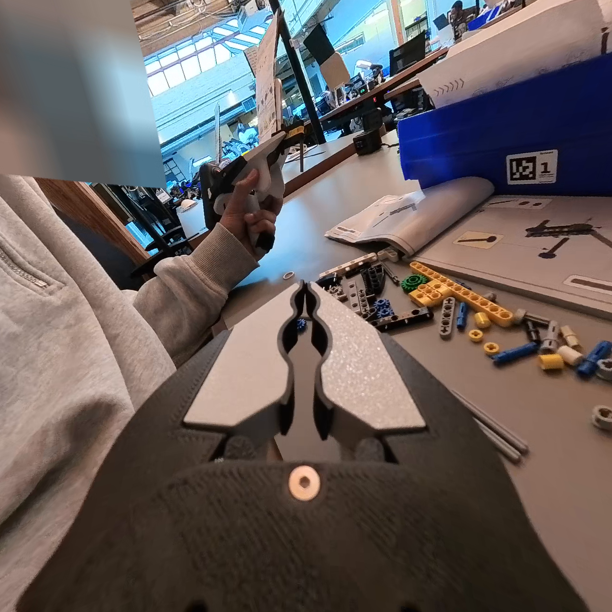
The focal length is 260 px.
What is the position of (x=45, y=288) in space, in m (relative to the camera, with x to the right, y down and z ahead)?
(-0.197, -0.013, 0.195)

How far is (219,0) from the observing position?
14.394 ft

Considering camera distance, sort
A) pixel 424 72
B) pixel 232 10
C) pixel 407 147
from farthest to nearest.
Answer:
1. pixel 232 10
2. pixel 407 147
3. pixel 424 72

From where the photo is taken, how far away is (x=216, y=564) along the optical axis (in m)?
0.040

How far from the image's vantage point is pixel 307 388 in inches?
7.80

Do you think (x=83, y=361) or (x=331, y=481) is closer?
(x=331, y=481)

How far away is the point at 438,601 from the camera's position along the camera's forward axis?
0.037 meters

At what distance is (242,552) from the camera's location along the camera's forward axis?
0.136 ft

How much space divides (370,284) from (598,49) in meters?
0.213

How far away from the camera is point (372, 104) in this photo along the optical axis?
7.280 ft

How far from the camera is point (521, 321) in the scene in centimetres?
16.2

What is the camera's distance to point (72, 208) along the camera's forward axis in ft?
4.774

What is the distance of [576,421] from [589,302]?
77 mm

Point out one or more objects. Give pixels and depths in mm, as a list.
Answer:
- open instruction booklet [529,251]: 200 mm

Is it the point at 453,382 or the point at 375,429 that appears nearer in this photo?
the point at 375,429

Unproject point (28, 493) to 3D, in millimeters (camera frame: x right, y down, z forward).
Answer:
(-137, 93, 127)

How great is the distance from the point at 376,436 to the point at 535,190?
0.315 metres

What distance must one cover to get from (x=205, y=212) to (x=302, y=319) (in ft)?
0.956
